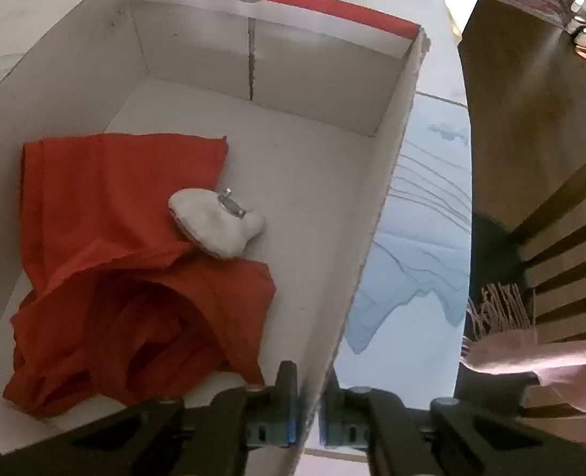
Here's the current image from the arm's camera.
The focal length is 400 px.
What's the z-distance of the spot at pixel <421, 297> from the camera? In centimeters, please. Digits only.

24.3

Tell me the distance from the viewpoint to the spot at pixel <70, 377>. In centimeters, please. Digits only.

18.3

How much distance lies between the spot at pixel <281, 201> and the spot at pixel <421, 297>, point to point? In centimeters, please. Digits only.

11.0

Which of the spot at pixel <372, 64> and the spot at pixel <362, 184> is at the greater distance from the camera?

spot at pixel <362, 184>

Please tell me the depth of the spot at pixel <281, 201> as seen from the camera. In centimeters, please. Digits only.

26.3

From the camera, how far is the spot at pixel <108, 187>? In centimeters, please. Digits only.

22.3

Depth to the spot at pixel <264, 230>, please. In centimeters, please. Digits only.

25.3

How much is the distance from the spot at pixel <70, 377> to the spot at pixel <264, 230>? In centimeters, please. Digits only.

14.8

